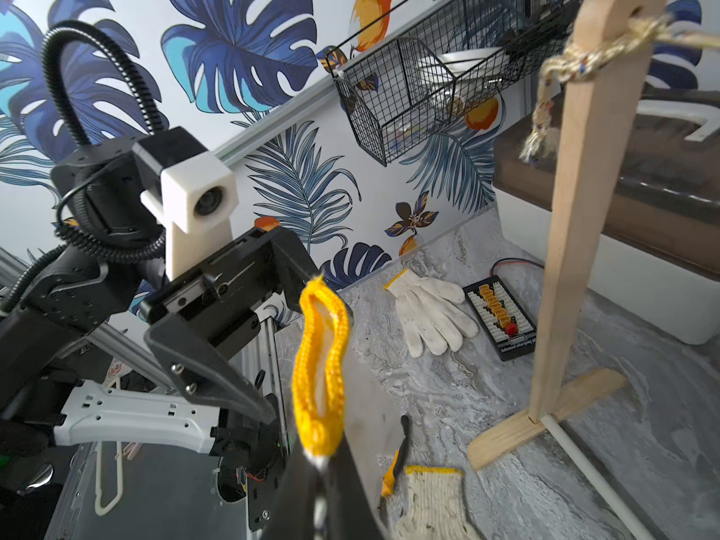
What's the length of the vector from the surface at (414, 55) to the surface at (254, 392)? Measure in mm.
Roughly 550 mm in a straight line.
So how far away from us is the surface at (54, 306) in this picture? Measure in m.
Estimated at 0.228 m.
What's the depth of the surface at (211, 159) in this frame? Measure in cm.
The surface at (211, 159) sits about 15.6 cm away.
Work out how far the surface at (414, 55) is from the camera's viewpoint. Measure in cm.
It's 51.4 cm away.
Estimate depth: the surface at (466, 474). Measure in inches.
Approximately 17.1 in.
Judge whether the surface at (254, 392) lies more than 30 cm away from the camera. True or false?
False.
